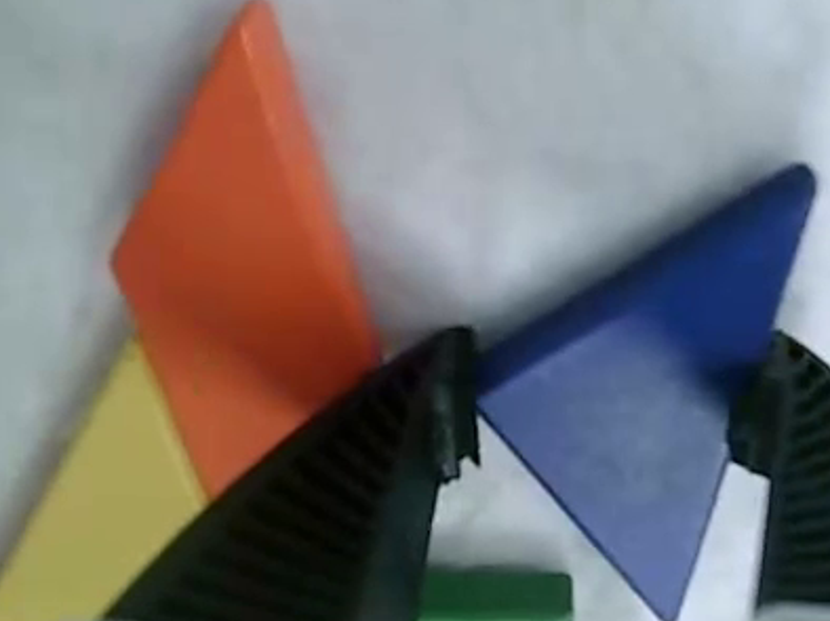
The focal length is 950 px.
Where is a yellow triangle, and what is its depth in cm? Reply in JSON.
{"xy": [125, 491], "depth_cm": 12.0}
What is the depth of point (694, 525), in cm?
12.2
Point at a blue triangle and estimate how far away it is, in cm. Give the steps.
Pixel: (607, 394)
Edge pixels: (529, 326), (733, 394)
Size in pixels = √((733 - 529)² + (394 - 326)²) = 215 px
Actual size ≈ 2.6 cm
Depth = focal length · actual size / size in pixels = 950 · 2.6 / 215 = 11.5 cm
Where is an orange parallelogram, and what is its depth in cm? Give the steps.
Pixel: (232, 264)
Edge pixels: (121, 286), (335, 216)
Size in pixels = √((335 - 121)² + (286 - 216)²) = 225 px
Actual size ≈ 2.5 cm
Depth = focal length · actual size / size in pixels = 950 · 2.5 / 225 = 10.6 cm
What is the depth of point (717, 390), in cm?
11.4
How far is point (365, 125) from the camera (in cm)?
10.7
